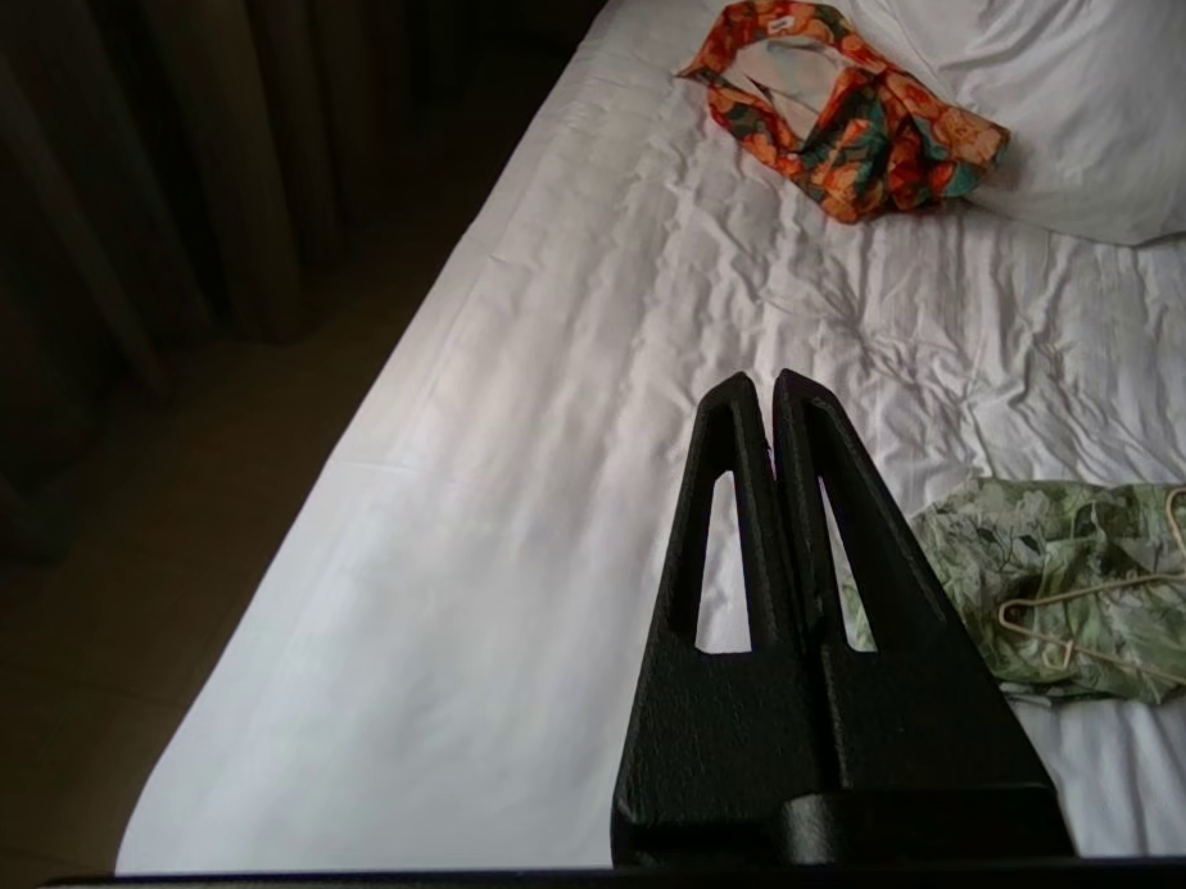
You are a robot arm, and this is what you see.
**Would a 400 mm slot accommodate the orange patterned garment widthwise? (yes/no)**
Yes

